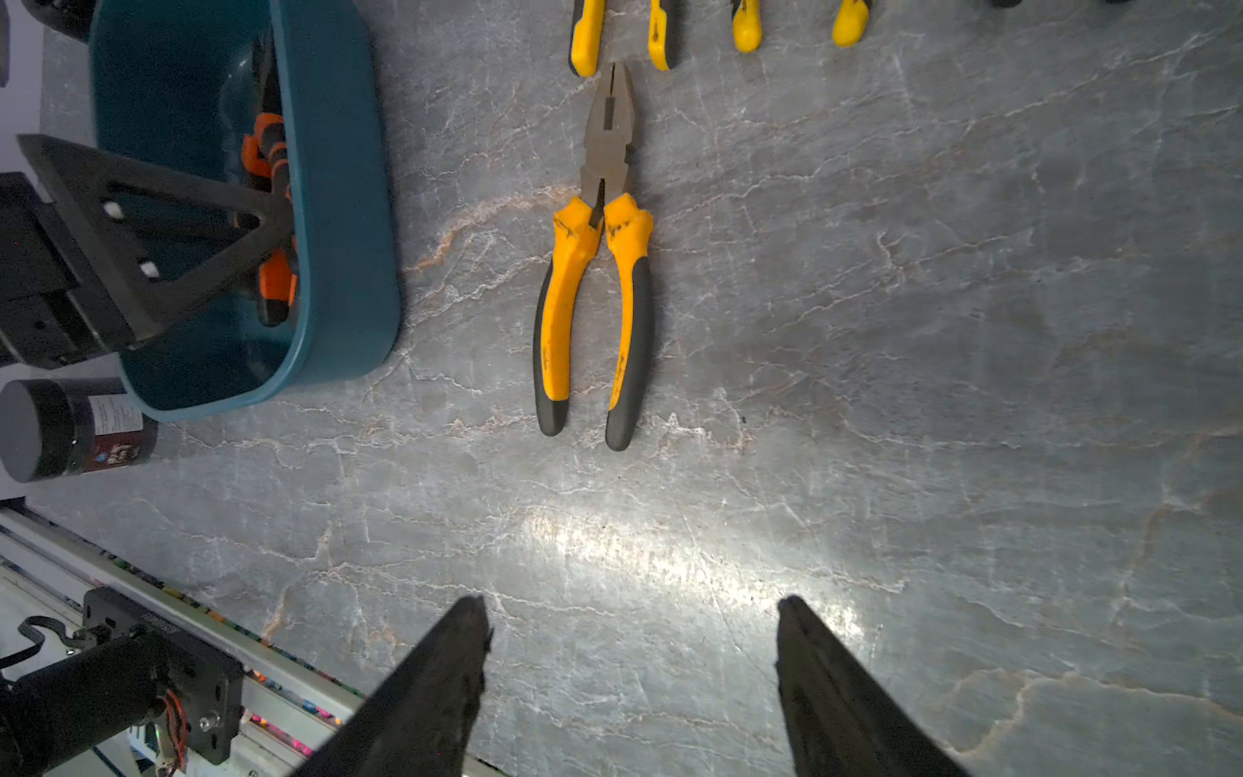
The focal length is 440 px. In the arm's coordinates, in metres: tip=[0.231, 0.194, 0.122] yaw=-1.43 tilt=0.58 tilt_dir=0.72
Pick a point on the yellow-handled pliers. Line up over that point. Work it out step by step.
Yellow-handled pliers: at (565, 288)
Spot straight below the gripper: (709, 499)
Offset right in the picture ≈ -0.068 m
Offset up in the picture ≈ 0.092 m
Picture right, in the arm's axes = (cos(yaw), sin(yaw)) = (cos(-1.43), sin(-1.43)) = (0.140, -0.990)
Picture up, in the arm's axes = (-sin(yaw), cos(yaw)) = (0.990, 0.140)
Move = offset right * picture right + offset up * picture up = -0.068 * (0.140, -0.990) + 0.092 * (0.990, 0.140) = (0.082, 0.080) m
Goal = tip + move = (0.231, 0.194) + (0.082, 0.080) = (0.313, 0.274) m
Distance to move = sqrt(0.082^2 + 0.080^2) = 0.115 m
Already lined up (within 0.02 m)? 0.115 >= 0.02, so no
